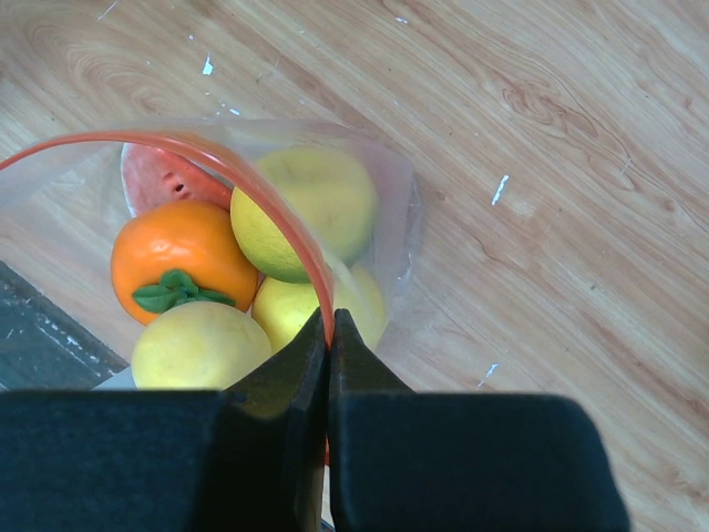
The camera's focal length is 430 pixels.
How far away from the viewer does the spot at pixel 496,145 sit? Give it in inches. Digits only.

13.4

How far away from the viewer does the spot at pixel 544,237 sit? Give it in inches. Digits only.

13.4

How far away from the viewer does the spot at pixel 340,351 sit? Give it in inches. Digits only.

4.0

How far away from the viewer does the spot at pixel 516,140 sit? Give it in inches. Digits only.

13.4

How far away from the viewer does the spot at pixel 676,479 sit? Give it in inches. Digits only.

13.4

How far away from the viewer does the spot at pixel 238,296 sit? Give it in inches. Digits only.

8.5

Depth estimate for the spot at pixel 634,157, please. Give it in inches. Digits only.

13.4

